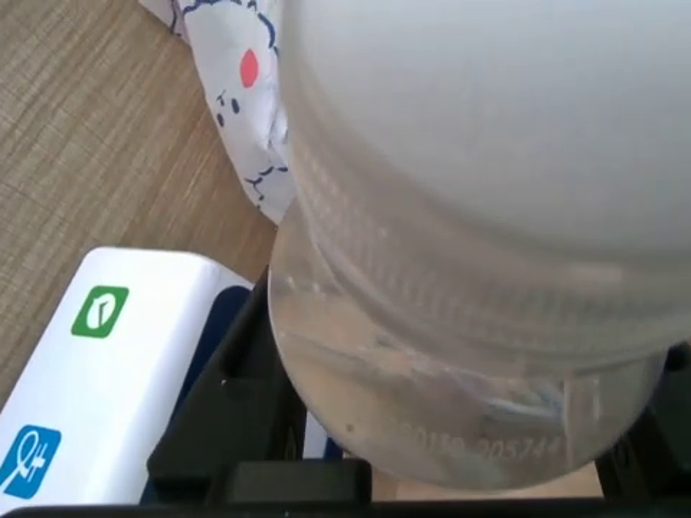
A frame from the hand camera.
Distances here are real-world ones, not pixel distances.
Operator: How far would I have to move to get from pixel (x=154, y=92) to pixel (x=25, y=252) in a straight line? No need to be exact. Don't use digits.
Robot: Nine centimetres.
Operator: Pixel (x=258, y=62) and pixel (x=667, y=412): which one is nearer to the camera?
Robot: Pixel (x=667, y=412).
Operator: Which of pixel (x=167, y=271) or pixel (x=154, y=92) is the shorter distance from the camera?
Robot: Pixel (x=167, y=271).
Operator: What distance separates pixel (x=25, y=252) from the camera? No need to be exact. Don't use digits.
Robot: Eighteen centimetres.
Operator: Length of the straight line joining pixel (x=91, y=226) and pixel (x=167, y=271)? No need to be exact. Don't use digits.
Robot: Five centimetres.
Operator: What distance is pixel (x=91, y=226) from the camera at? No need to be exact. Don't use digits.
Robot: Twenty centimetres.
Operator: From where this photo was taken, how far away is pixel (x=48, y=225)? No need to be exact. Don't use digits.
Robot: Eighteen centimetres.
